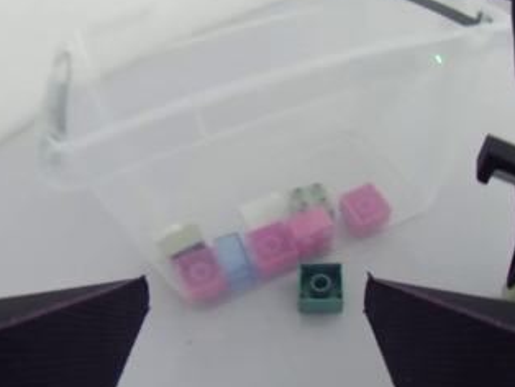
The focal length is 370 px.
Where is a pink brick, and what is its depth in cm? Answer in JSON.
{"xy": [363, 204], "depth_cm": 26.6}
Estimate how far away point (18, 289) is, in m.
0.30
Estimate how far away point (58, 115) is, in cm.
17.1
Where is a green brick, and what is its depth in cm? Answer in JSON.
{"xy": [320, 299], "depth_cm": 24.8}
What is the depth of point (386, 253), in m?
0.28
